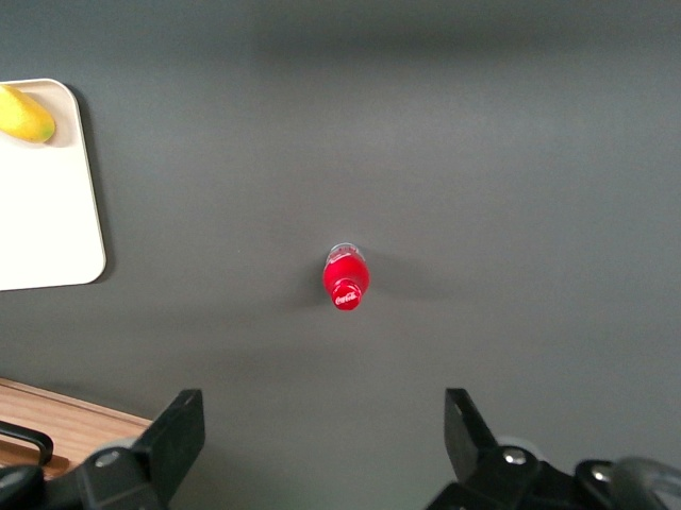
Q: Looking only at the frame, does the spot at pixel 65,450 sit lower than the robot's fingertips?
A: Yes.
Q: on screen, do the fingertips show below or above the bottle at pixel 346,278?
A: Below.
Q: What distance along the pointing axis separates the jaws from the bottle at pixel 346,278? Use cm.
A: 24.7 centimetres.
